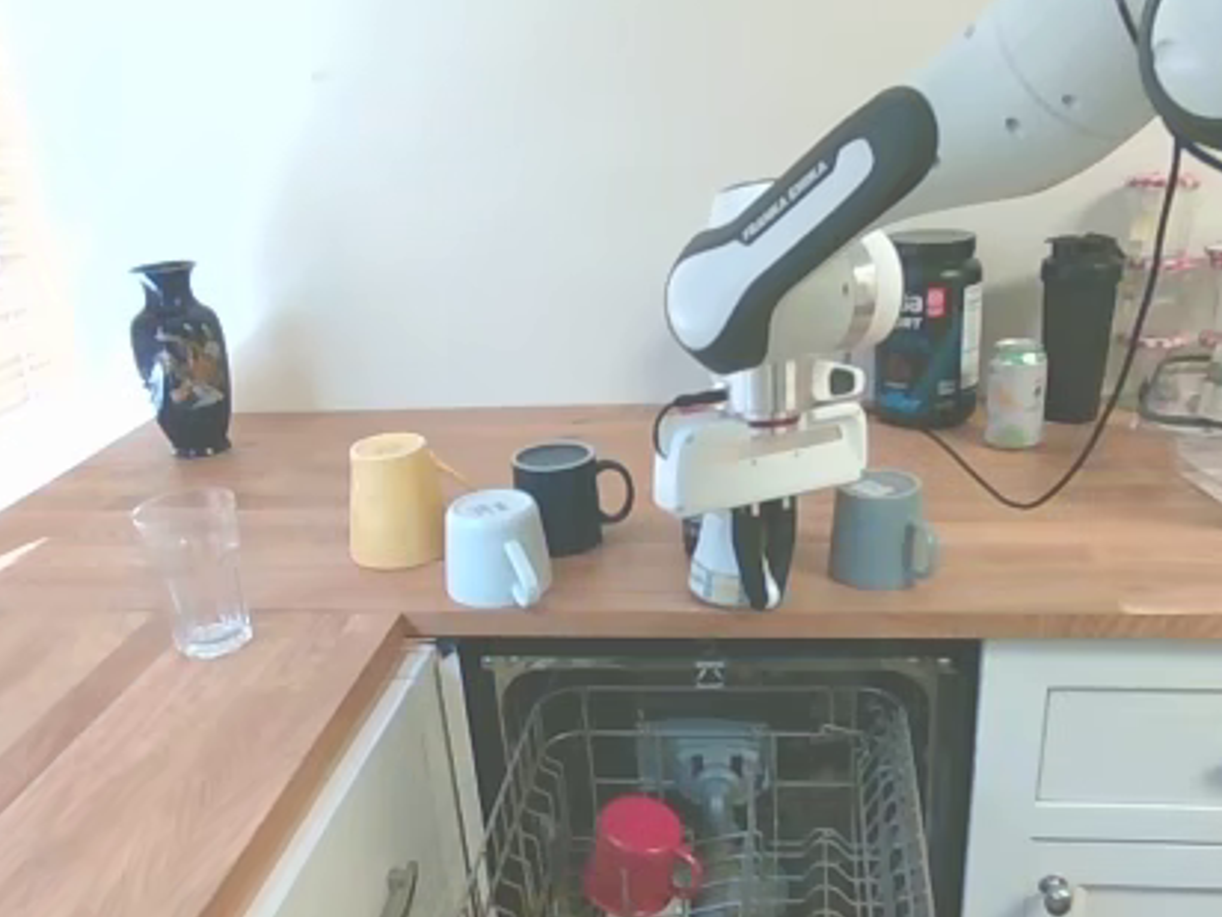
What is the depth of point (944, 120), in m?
0.66
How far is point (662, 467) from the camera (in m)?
0.95
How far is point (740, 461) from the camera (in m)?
0.96
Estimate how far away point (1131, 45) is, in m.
0.58
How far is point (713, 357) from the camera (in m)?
0.82
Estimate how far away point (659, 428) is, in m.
0.94
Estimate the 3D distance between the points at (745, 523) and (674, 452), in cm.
10.3
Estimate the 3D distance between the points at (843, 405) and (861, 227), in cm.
29.2
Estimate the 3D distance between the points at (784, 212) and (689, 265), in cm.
9.3
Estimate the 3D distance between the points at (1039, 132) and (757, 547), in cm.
43.7
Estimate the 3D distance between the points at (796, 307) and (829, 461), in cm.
22.7
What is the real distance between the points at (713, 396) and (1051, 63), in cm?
39.2
